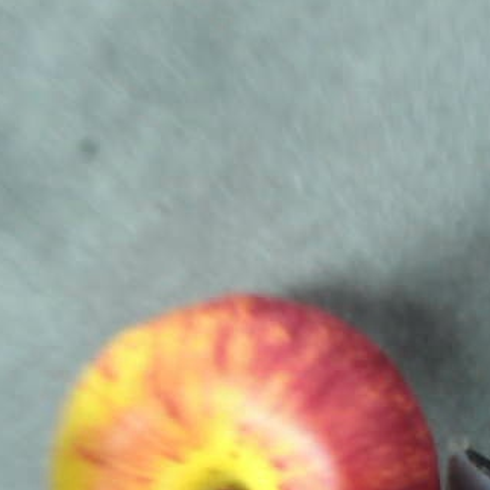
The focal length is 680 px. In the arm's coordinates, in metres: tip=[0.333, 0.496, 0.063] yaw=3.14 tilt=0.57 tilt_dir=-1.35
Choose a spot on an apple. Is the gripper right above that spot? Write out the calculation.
Apple: pixel (245, 486)
Going straight down, the gripper lands at: (220, 463)
Error right in the image ≈ 0.008 m
Error up in the image ≈ -0.003 m
Image right, in the arm's axes = (cos(yaw), sin(yaw)) = (cos(3.14), sin(3.14)) = (-1.000, 0.002)
Image up, in the arm's axes = (-sin(yaw), cos(yaw)) = (-0.002, -1.000)
Move = error right × image right + error up × image up = 0.008 × (-1.000, 0.002) + (-0.003) × (-0.002, -1.000) = (-0.008, 0.003) m
New position = tip + move = (0.333, 0.496) + (-0.008, 0.003) = (0.325, 0.499) m
Distance to move = √((-0.008)² + 0.003²) = 0.009 m
Lined up (within 0.02 m)? 0.009 < 0.02, so yes
